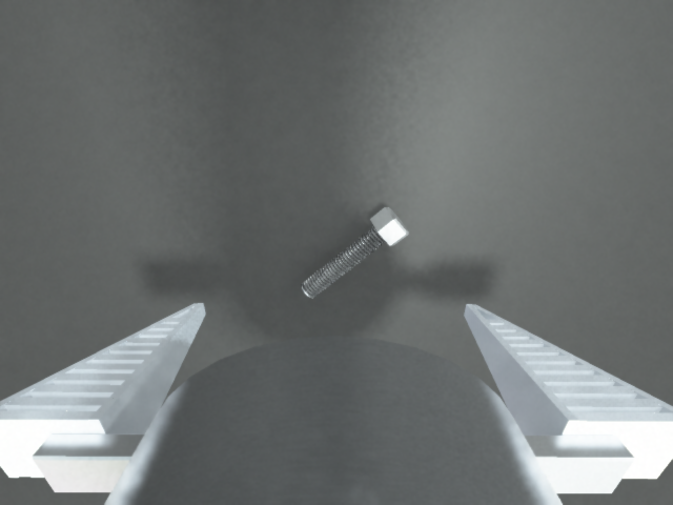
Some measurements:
what depth is the point at (556, 310) at
Round it.
17 centimetres

distance camera the point at (175, 75)
Round it.
13 centimetres

Would you say the point at (5, 128) or the point at (604, 322) is farther from the camera?
the point at (604, 322)

Work out how far the bolt at pixel (358, 250) is from the camera's viewpoint. Round it.
15 centimetres

What is the true 3D distance from the point at (556, 310) to the bolt at pixel (358, 250)? Round it.
12 centimetres

Depth estimate for the point at (94, 93), please. Round it.
13 centimetres

distance from the point at (669, 80) to the point at (175, 75)? Round it.
20 centimetres

How far back from the lens is the point at (164, 4)? Round it.
12 centimetres

